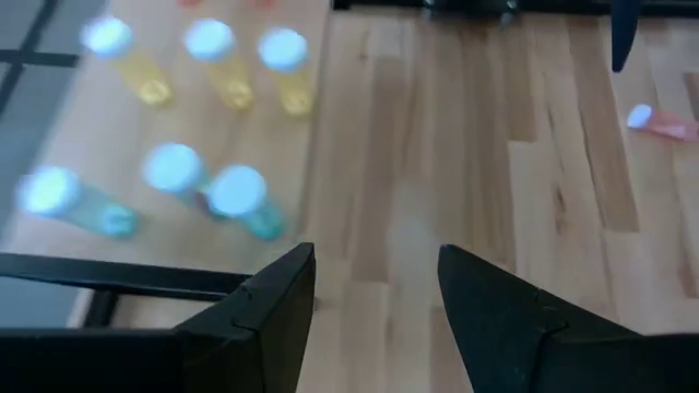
- On which side, left or right, of the fingers is the yellow bottle at pixel (x=282, y=48)?
- The yellow bottle at pixel (x=282, y=48)? left.
- tcp to the yellow bottle at pixel (x=282, y=48) along the approach axis, how far
- 125 mm forward.
